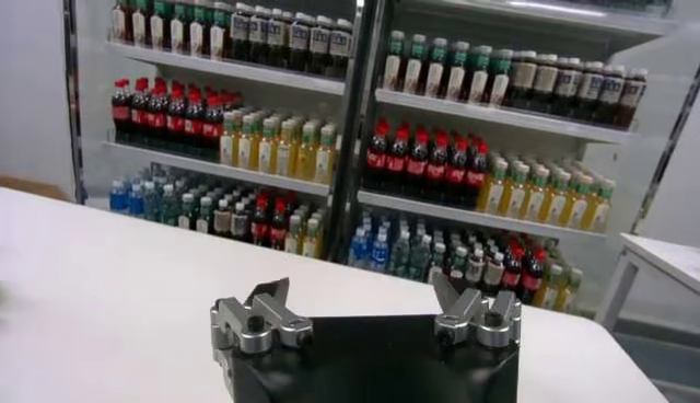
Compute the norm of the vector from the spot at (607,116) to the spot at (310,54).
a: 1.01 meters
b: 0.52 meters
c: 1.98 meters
a
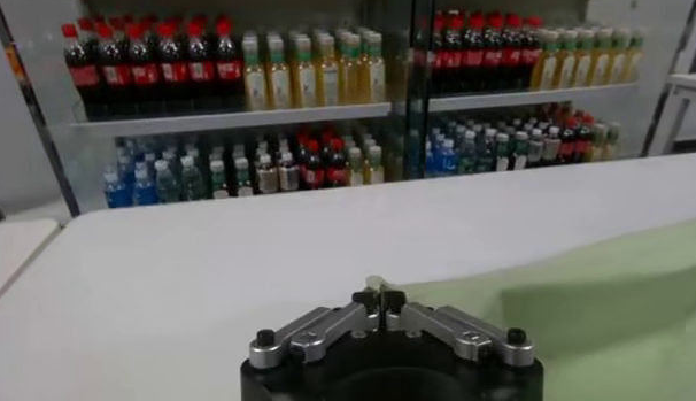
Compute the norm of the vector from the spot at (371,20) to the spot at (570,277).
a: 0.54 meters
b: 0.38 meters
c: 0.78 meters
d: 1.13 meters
d
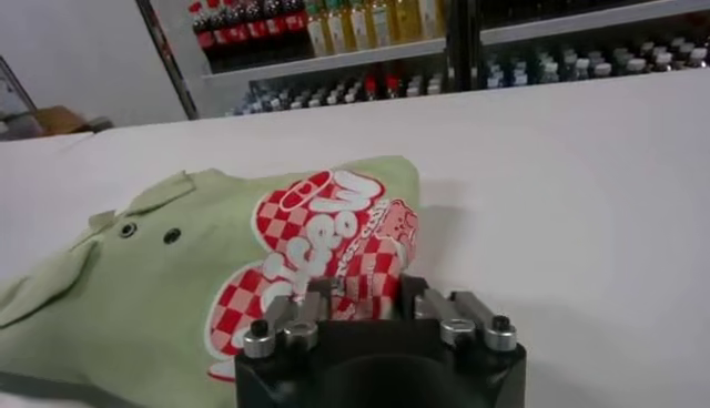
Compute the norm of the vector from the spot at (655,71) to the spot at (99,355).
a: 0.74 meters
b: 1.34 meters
b
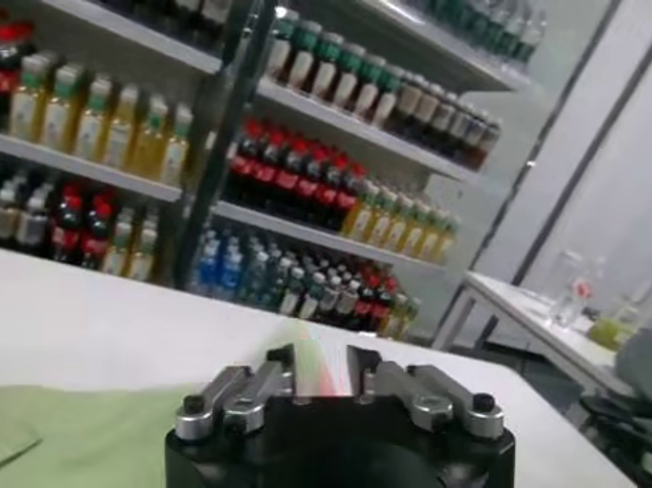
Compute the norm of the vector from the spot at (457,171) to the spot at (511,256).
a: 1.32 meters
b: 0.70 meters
a
